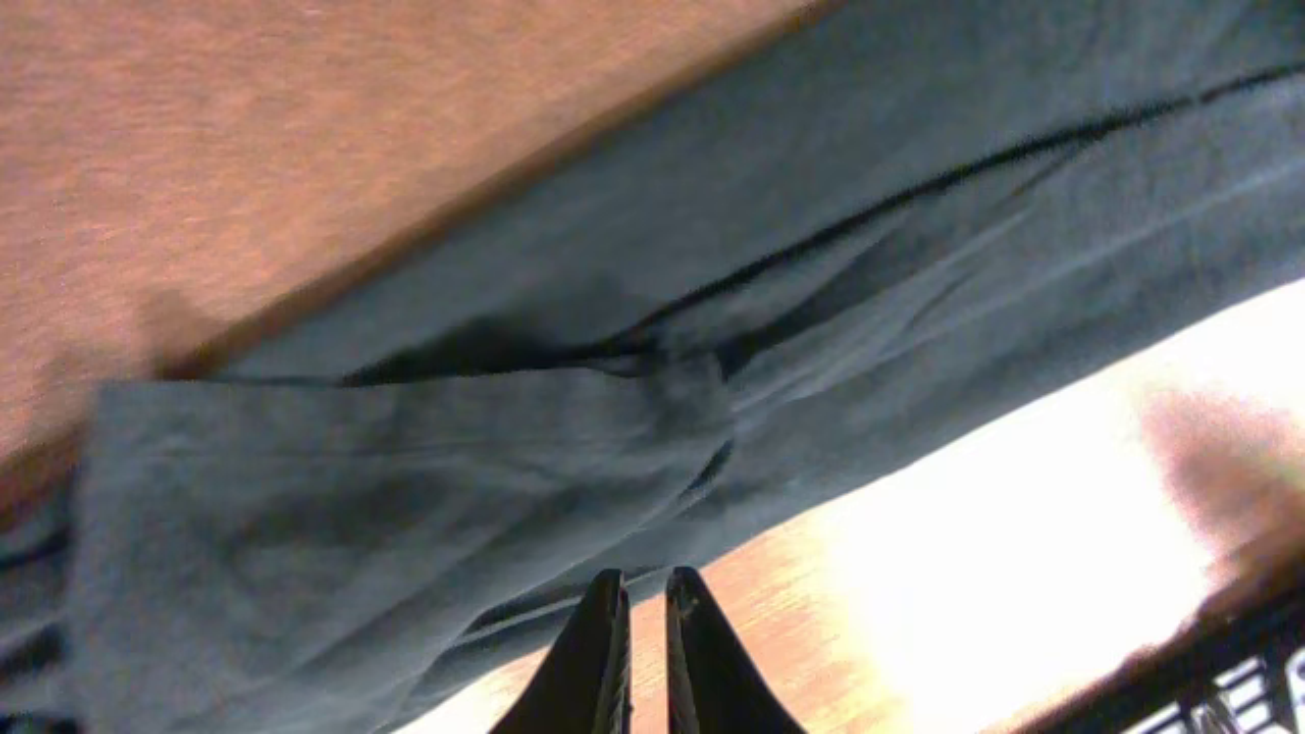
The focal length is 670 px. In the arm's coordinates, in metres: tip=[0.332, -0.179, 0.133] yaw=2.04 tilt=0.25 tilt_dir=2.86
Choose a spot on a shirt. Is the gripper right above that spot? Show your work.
Shirt: pixel (510, 408)
Spot straight below the gripper: (580, 356)
Gap right in the picture: about -0.024 m
Gap up in the picture: about -0.015 m
Picture right, in the arm's axes = (cos(yaw), sin(yaw)) = (cos(2.04), sin(2.04)) = (-0.452, 0.892)
Picture up, in the arm's axes = (-sin(yaw), cos(yaw)) = (-0.892, -0.452)
Move = gap right * picture right + gap up * picture up = -0.024 * (-0.452, 0.892) + (-0.015) * (-0.892, -0.452) = (0.024, -0.015) m
Goal = tip + move = (0.332, -0.179) + (0.024, -0.015) = (0.356, -0.194) m
Length of the move = sqrt(0.024^2 + (-0.015)^2) = 0.028 m
Lined up (within 0.02 m)? 0.028 >= 0.02, so no
